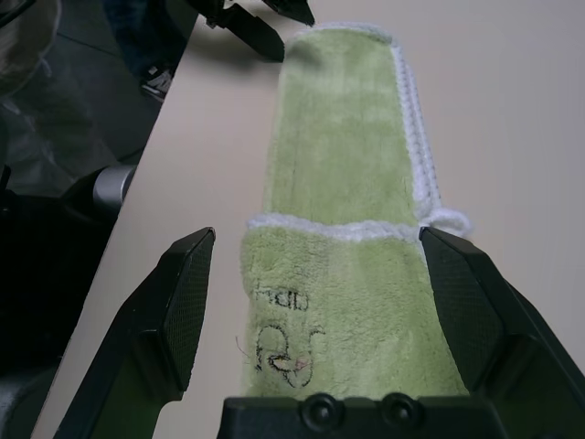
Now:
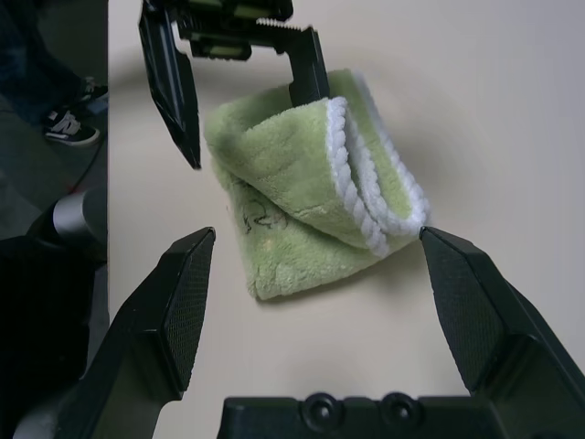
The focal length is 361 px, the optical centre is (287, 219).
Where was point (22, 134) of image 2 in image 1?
[123, 81]
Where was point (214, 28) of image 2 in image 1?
moved
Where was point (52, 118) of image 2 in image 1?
[151, 73]
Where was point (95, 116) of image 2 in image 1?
hidden
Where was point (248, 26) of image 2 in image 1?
moved
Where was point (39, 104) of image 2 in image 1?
[144, 58]
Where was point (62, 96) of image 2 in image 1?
[166, 55]
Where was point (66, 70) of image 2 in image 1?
[176, 32]
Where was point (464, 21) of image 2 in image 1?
out of view
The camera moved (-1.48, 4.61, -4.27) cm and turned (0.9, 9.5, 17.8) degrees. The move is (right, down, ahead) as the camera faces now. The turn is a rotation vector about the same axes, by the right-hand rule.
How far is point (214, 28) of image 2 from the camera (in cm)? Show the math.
Same point in image 1: it moved, so can't triangulate
Estimated depth ≈ 20.6 cm
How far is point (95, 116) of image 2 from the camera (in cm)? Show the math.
Same point in image 1: hidden, so can't triangulate
Estimated depth ≈ 126.1 cm
